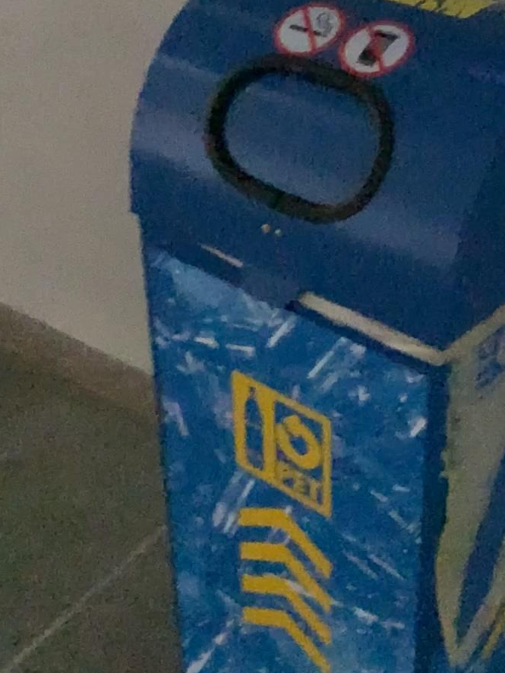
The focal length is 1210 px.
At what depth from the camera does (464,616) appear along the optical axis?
4.32 ft

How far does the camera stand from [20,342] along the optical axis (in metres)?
2.51

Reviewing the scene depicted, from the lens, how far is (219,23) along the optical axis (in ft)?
3.68

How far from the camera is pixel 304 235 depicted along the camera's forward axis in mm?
1060

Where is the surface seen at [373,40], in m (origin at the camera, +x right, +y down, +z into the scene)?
(0.11, -0.26, 1.05)

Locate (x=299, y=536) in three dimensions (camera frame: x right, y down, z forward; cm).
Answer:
(5, 21, 129)

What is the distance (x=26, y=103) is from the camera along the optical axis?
7.07 ft

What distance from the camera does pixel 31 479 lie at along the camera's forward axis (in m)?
2.21

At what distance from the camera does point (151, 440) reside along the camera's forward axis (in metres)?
2.27

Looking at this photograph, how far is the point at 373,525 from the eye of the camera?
1191 millimetres

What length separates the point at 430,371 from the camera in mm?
1040

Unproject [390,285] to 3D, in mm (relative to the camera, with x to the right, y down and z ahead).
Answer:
(116, -42, 1014)
